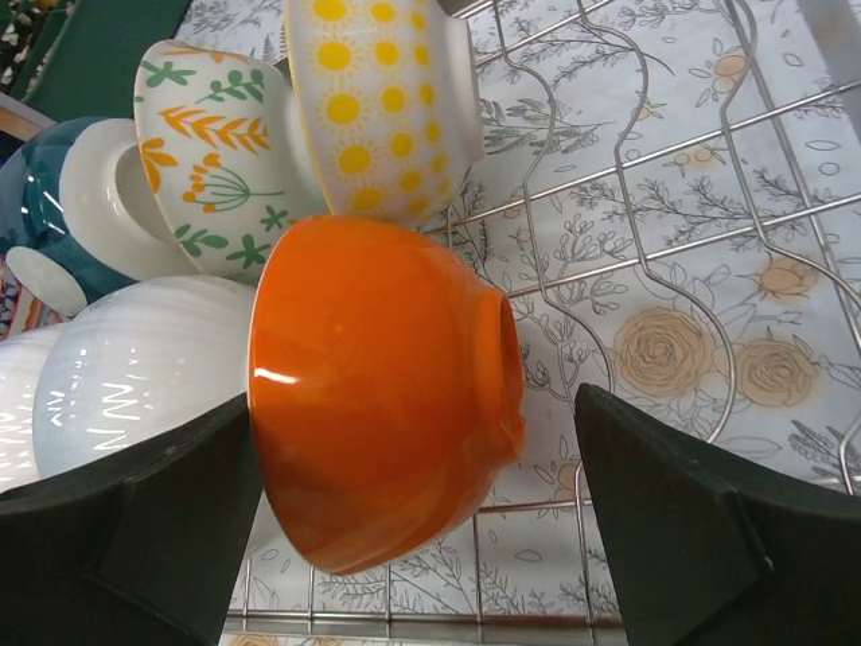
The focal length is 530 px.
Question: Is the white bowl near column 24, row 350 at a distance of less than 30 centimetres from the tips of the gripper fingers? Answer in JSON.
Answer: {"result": true}

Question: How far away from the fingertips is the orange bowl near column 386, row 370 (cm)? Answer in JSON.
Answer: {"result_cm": 2}

